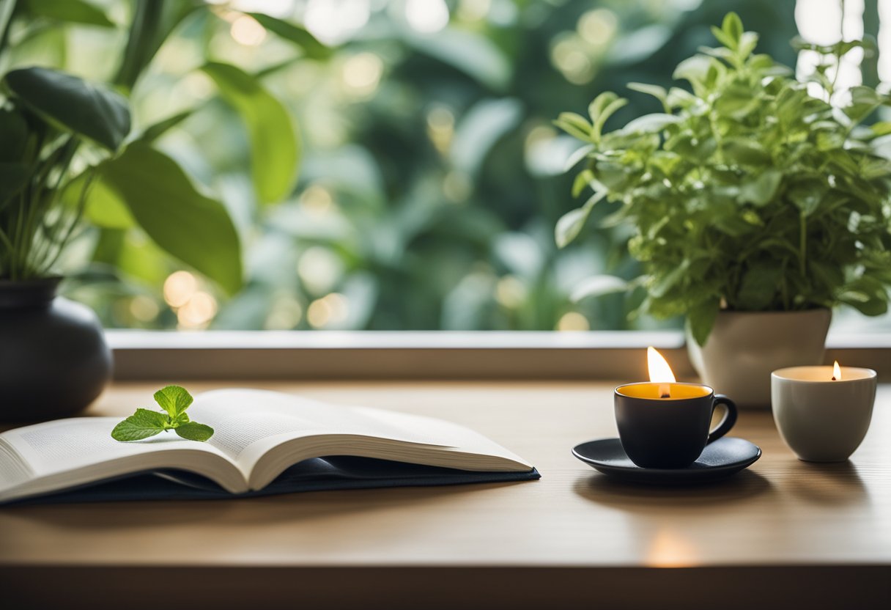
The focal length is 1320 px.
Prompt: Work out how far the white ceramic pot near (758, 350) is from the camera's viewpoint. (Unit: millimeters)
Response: 1042 millimeters from the camera.

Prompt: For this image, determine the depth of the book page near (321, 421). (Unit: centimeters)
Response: Somewhere near 87.5 centimeters.

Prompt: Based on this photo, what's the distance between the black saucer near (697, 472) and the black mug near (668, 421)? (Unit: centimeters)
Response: About 3.5 centimeters.

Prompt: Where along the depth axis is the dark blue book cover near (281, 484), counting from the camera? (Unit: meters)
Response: I'd estimate 0.822 meters.

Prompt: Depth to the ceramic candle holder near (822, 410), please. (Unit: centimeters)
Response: It's about 86.4 centimeters away.

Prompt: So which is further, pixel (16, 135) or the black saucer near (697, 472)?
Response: Pixel (16, 135) is the more distant one.

